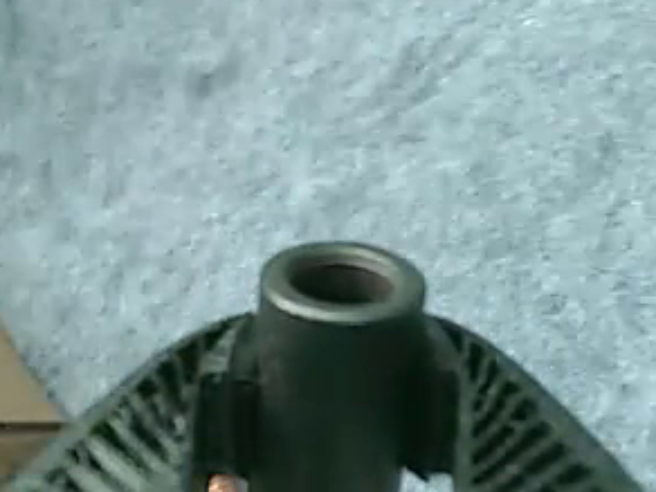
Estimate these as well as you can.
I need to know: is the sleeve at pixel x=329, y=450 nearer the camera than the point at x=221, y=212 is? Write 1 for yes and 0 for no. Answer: 1
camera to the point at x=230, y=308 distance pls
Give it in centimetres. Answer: ~24.9 cm.
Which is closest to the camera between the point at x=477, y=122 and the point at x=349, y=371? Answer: The point at x=349, y=371.
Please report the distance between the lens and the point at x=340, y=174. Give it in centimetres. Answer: ~24.4 cm.
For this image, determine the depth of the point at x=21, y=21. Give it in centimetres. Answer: ~28.5 cm.
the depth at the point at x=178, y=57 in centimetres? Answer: ~26.5 cm.
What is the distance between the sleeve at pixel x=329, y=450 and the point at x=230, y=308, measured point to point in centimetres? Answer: ~13.6 cm.
